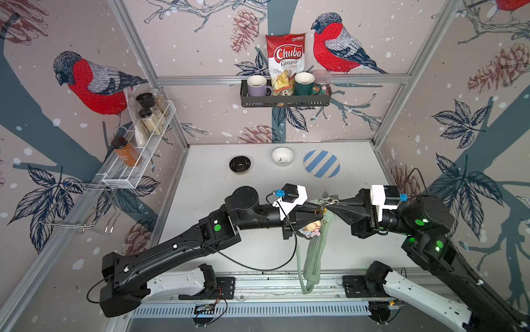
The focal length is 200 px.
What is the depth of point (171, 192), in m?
1.080
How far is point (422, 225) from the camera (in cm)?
40.2
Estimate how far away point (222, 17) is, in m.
0.782
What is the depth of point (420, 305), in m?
0.553
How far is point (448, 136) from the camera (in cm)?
77.0
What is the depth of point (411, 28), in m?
0.803
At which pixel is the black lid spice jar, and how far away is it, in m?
(146, 101), 0.784 m
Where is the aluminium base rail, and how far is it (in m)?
(268, 295), 0.735 m
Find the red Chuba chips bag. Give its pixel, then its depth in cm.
(285, 51), 79.2 cm
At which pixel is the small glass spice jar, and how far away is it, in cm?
(159, 100), 85.4 cm
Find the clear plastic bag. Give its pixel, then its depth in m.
(142, 137), 0.717 m
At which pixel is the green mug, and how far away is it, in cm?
(304, 85), 80.8 cm
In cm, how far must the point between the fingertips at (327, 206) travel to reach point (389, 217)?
13.7
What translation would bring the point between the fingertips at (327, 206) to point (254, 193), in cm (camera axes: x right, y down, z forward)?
-16.5, -3.6, -3.9
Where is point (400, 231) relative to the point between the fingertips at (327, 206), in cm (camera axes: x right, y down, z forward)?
16.5, 5.5, -1.1
